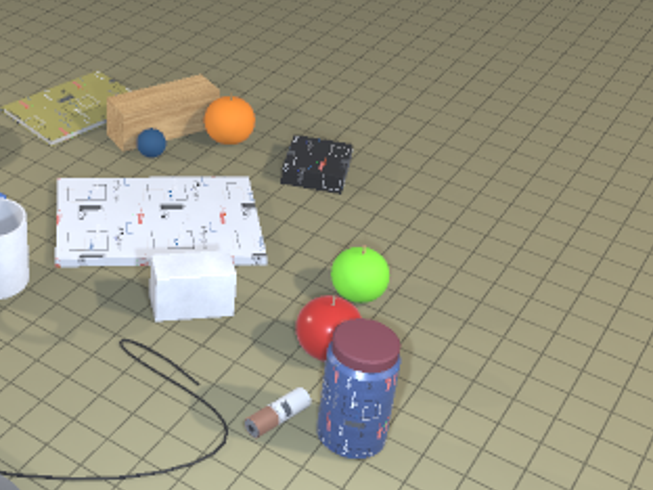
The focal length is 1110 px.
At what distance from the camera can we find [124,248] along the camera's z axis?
1288 mm

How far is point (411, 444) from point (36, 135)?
684 mm

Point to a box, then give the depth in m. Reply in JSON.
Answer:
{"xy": [193, 285], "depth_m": 1.193}

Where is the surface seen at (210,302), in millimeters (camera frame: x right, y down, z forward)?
(-125, 63, 1214)

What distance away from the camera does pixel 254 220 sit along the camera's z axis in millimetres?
1362

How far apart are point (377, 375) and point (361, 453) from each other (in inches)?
3.72

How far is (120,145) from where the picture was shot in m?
1.477

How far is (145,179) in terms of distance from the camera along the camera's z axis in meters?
1.408

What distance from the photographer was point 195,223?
1.345m

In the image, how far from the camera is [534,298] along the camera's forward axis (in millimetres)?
1325

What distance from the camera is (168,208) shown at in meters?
1.363

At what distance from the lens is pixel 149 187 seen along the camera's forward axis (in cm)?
139.4

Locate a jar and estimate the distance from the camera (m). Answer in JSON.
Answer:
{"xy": [358, 388], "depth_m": 1.034}

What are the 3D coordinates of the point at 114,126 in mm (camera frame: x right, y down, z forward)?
(-284, -158, 1477)
